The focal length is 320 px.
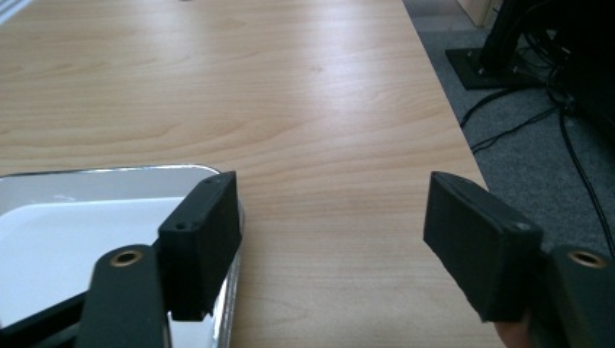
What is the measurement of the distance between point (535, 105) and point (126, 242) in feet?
5.069

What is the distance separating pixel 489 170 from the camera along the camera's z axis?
3.555ft

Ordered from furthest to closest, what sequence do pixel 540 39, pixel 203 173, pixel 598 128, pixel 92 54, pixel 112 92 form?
pixel 540 39 > pixel 598 128 > pixel 92 54 > pixel 112 92 > pixel 203 173

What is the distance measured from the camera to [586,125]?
118.7 centimetres

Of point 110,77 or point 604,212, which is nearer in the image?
point 110,77

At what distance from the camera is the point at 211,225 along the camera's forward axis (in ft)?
0.253

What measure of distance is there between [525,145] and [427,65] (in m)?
1.127

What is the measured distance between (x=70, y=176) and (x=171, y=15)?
0.881 feet

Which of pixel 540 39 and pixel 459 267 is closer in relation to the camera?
pixel 459 267

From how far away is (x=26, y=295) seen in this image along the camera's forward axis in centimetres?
15.0

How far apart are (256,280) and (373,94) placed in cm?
16.0

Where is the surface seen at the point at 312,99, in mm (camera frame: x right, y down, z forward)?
(4, -57, 241)

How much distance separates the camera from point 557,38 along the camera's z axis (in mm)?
1252

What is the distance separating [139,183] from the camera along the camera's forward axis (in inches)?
6.83

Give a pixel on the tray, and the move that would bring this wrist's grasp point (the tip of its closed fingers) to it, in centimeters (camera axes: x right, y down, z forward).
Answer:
(109,174), offset (-11.4, -0.6, 5.5)

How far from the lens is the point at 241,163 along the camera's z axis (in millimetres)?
203

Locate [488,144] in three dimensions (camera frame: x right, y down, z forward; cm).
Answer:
(67.0, -10.9, 116.0)

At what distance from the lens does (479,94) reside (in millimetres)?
1337
